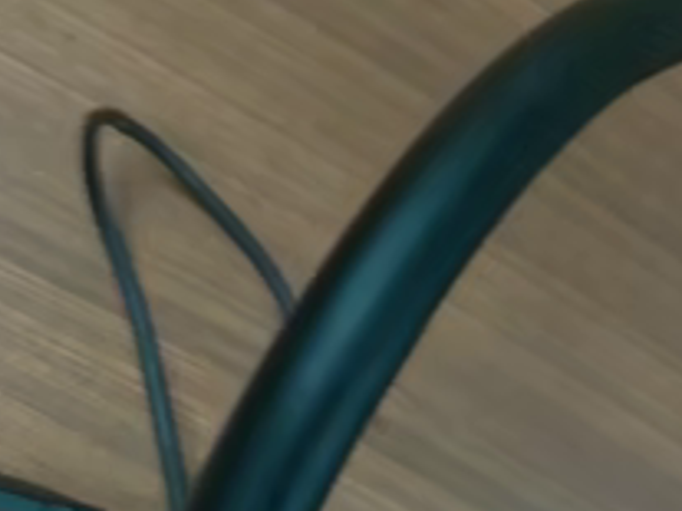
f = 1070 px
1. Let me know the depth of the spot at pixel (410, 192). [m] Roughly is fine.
Estimated at 0.06 meters.
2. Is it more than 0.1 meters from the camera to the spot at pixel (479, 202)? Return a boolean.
false
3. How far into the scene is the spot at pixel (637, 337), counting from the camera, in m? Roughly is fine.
0.46 meters or so.
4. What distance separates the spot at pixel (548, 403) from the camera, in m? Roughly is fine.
That's 0.44 meters.
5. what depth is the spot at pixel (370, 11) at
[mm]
It's roughly 442 millimeters from the lens.
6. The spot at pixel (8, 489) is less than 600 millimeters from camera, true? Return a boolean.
true
